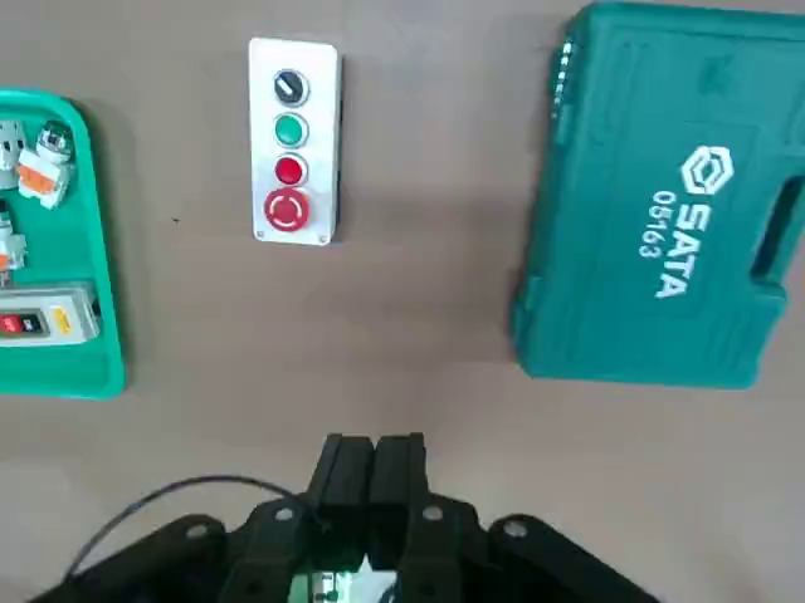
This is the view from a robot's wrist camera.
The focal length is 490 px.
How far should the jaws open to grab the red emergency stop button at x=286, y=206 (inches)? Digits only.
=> 1.5
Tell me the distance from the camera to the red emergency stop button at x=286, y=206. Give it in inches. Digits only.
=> 16.6
